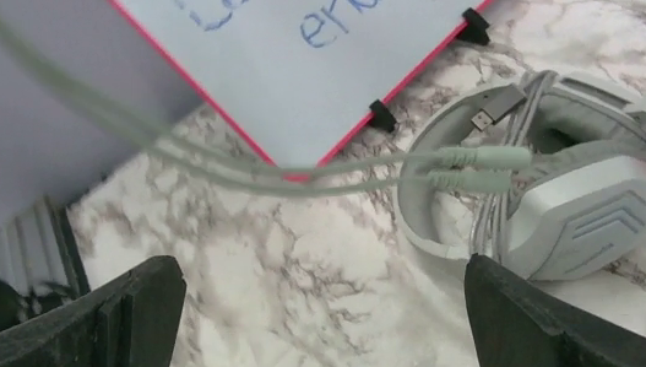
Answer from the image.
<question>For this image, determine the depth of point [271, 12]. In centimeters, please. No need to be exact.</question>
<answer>Estimated at 55 cm.</answer>
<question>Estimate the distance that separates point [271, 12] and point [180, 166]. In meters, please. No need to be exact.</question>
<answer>About 0.23 m.</answer>
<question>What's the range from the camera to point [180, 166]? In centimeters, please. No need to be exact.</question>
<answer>67 cm.</answer>
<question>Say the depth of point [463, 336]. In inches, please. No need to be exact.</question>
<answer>The depth is 15 in.</answer>
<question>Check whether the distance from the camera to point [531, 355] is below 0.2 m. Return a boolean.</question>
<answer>True</answer>
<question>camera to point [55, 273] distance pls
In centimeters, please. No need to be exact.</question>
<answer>It's about 63 cm away.</answer>
